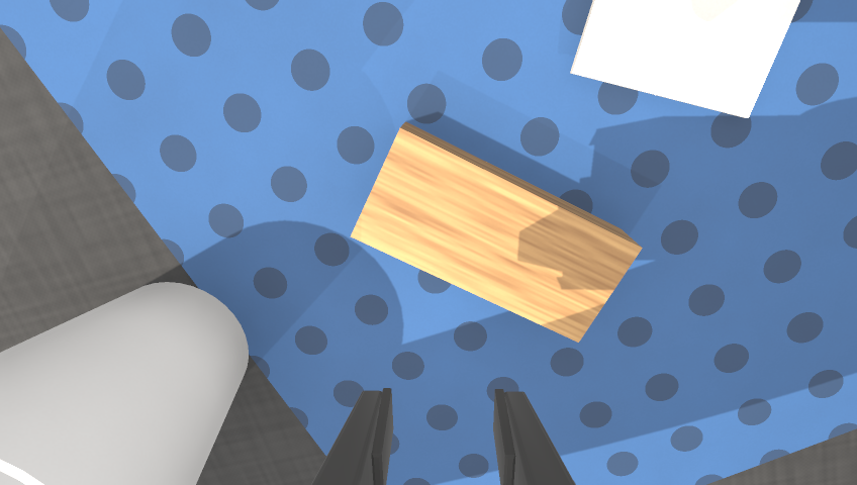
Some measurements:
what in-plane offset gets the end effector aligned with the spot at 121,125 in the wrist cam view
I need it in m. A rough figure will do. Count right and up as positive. (-0.12, 0.04)
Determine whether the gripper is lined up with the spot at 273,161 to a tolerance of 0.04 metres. Nope
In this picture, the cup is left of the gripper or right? left
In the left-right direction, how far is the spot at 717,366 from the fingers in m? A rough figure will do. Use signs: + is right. 0.11
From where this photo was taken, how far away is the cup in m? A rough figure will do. 0.13
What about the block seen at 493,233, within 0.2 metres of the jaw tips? Yep
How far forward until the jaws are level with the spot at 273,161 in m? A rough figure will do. 0.10
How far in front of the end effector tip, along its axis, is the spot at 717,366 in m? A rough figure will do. 0.09
